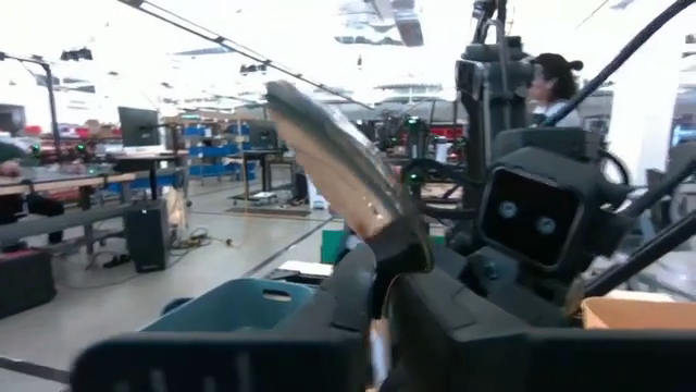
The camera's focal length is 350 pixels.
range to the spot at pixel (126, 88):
4.91 m
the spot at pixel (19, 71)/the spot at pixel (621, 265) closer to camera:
the spot at pixel (621, 265)
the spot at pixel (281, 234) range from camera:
4.24 m
